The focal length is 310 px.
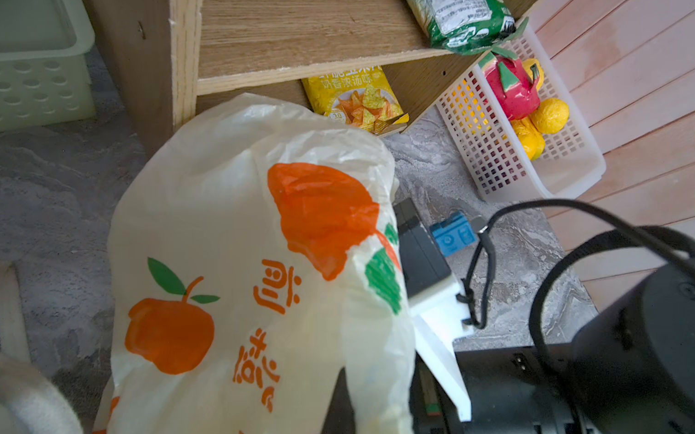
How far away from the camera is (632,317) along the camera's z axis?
0.351 ft

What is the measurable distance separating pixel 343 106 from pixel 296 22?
6.95 inches

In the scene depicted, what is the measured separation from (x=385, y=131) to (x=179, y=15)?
31.1cm

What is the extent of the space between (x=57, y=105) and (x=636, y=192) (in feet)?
2.538

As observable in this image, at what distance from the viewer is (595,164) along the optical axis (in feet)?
1.635

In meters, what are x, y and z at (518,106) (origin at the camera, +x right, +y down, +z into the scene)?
(0.279, -0.167, 0.485)

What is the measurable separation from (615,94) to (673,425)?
58.5 cm

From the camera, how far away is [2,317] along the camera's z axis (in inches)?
8.46

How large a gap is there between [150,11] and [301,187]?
3.54 inches

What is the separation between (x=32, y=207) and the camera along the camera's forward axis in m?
0.241

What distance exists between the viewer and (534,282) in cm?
48.4

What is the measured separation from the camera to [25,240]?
0.234m

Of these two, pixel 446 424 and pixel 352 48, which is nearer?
pixel 446 424

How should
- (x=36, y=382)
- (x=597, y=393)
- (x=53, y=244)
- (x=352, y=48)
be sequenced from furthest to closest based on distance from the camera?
(x=53, y=244), (x=352, y=48), (x=36, y=382), (x=597, y=393)

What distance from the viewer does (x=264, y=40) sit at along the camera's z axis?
0.171 metres

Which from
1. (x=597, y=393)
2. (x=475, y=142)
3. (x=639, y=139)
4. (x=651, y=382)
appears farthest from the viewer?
(x=639, y=139)

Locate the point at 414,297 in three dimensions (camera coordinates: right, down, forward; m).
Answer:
(0.029, 0.032, 0.132)

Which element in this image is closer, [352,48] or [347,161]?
[347,161]

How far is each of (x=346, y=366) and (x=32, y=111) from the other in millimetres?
308

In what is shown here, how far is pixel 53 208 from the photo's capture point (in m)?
0.247

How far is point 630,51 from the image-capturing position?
46.3cm

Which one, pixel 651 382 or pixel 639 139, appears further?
pixel 639 139

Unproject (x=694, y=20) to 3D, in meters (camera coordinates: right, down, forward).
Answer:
(0.483, -0.256, 0.405)
